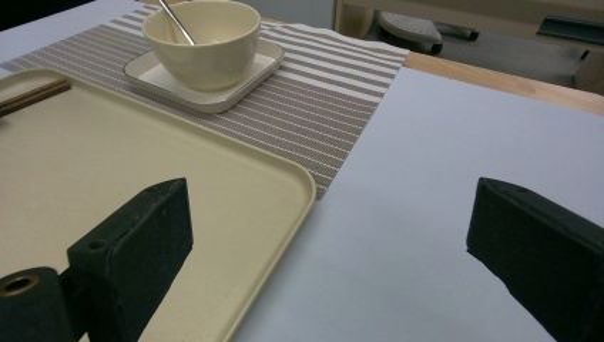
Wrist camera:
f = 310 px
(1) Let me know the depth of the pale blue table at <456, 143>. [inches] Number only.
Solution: 11.8
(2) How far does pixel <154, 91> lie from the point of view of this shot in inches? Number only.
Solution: 13.3
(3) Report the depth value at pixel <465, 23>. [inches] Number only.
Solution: 48.7
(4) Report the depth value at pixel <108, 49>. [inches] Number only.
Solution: 16.5
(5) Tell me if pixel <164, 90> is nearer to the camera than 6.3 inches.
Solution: no
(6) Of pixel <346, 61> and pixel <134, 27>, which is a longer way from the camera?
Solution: pixel <134, 27>
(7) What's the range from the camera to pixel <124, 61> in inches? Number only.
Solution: 15.5
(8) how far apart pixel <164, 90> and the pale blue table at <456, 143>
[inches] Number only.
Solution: 12.0
